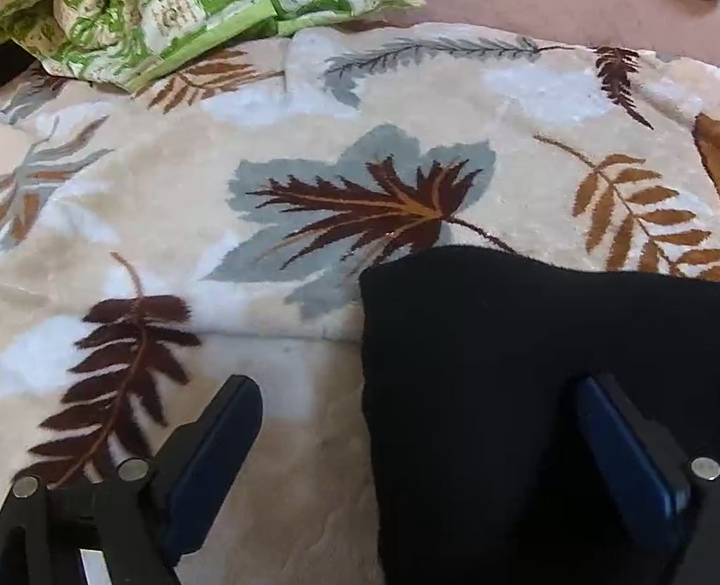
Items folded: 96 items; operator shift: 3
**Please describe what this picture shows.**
The picture shows a black piece of fabric lying on a cream blanket printed with brown, orange and grey leaves, with two gripper fingers in the foreground and a green and white patterned item at the upper left.

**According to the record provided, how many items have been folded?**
A total of 96 items have been folded.

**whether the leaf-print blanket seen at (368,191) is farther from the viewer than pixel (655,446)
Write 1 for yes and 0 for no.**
1

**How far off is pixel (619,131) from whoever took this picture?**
approx. 0.257m

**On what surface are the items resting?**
They are resting on a soft, cream-coloured blanket with a leaf pattern.

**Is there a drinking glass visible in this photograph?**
No, there is not.

